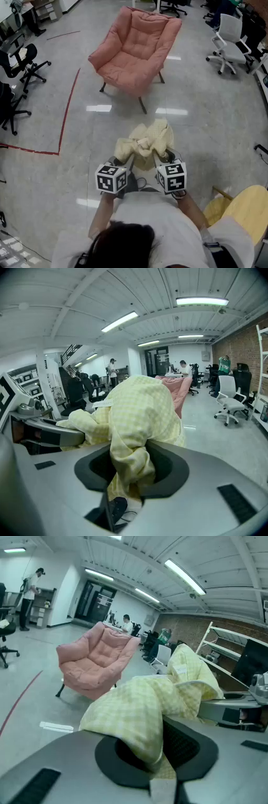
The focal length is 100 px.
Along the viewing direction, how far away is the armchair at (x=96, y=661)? 114 cm.
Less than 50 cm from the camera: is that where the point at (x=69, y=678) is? No.
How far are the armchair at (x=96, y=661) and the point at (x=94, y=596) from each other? 527 cm.
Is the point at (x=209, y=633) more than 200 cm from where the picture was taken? Yes.
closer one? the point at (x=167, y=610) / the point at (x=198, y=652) The point at (x=198, y=652).
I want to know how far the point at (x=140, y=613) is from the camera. 507 cm.
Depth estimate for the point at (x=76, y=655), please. 95 cm.
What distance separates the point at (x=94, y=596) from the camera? 437 cm.
